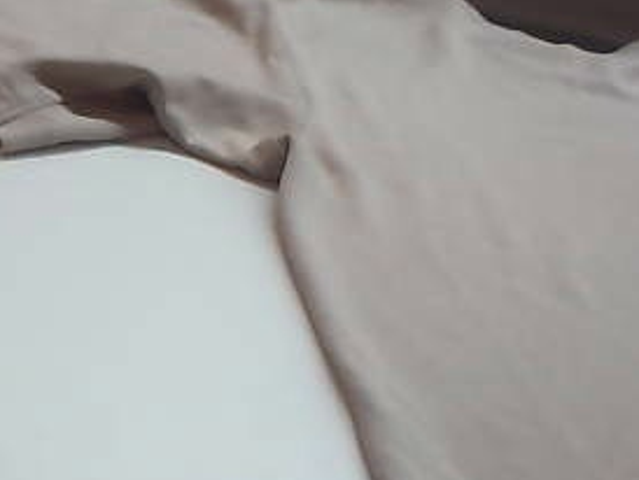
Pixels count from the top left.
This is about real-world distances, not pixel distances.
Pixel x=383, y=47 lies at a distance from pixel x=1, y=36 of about 9.4 in.
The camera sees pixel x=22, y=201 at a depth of 15.2 in.
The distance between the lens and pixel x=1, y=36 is 19.4 in.
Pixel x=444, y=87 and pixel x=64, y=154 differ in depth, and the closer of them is pixel x=64, y=154.
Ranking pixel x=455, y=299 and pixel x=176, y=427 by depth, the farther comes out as pixel x=455, y=299.
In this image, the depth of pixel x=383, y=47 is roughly 25.2 in.
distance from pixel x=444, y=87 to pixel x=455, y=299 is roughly 8.7 in
